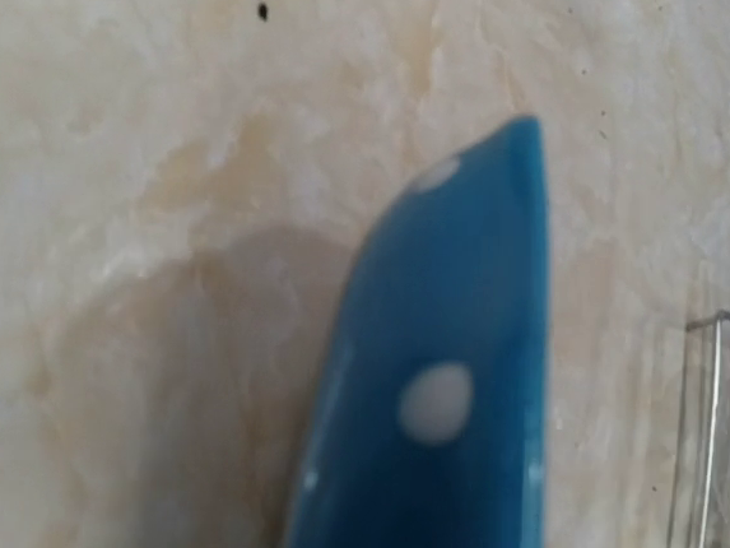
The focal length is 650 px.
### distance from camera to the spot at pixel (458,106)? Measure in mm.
It's 239 millimetres away.

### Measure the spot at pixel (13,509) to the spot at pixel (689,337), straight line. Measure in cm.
Roughly 30.4 centimetres.

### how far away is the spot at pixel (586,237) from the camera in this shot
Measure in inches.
Around 10.7 inches.

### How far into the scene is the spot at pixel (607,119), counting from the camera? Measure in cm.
I'd estimate 29.2 centimetres.

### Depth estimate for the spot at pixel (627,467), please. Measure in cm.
The camera is 27.0 centimetres from the spot at pixel (627,467).

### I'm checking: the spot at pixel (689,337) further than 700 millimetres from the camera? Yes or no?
no

